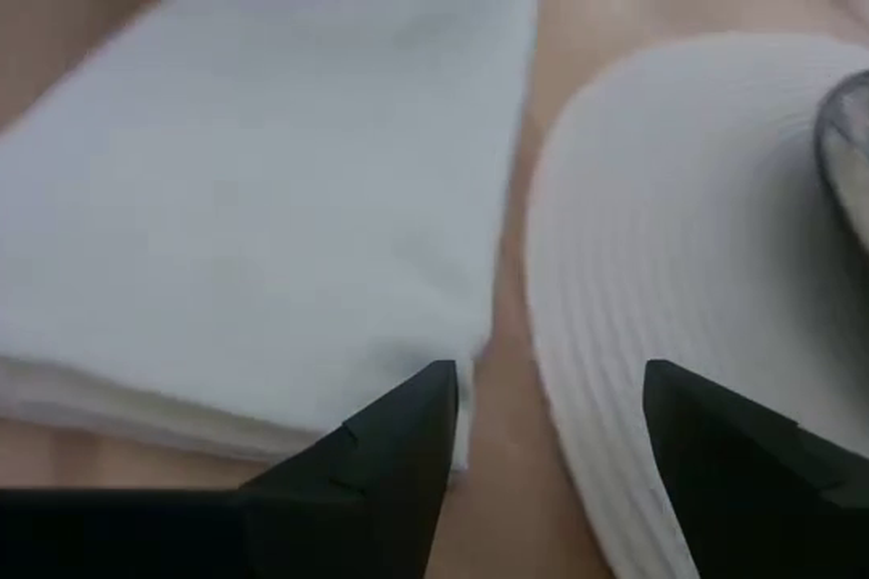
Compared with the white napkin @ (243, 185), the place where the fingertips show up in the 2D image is lower.
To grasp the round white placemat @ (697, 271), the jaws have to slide right.
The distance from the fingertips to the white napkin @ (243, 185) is 0.09 m.
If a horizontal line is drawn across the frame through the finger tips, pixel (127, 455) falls below it.
